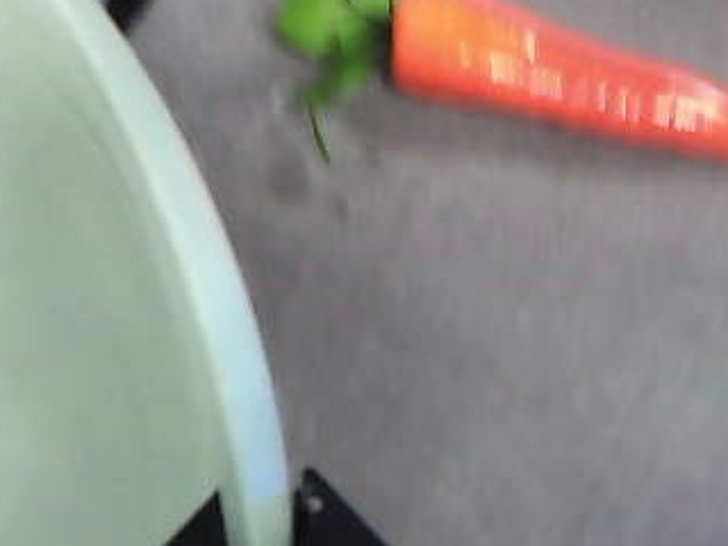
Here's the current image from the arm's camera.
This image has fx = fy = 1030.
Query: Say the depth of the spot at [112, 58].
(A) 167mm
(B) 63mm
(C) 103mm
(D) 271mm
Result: C
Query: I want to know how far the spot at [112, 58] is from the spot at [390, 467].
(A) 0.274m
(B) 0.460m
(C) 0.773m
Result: A
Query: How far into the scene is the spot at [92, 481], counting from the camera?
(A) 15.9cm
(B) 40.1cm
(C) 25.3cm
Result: A
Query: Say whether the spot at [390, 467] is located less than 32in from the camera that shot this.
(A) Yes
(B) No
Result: A
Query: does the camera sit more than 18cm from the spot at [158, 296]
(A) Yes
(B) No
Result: B
